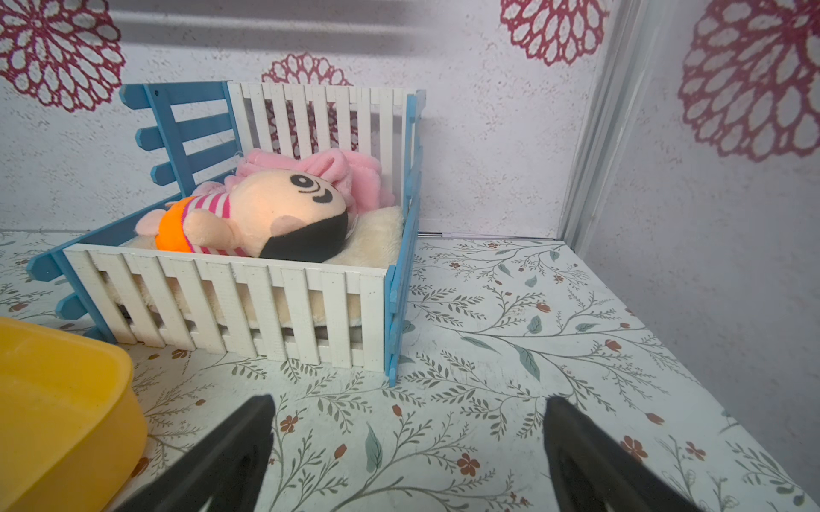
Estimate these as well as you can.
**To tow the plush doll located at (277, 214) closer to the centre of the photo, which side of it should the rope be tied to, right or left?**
right

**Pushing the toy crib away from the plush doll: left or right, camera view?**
left

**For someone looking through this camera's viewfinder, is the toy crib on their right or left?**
left

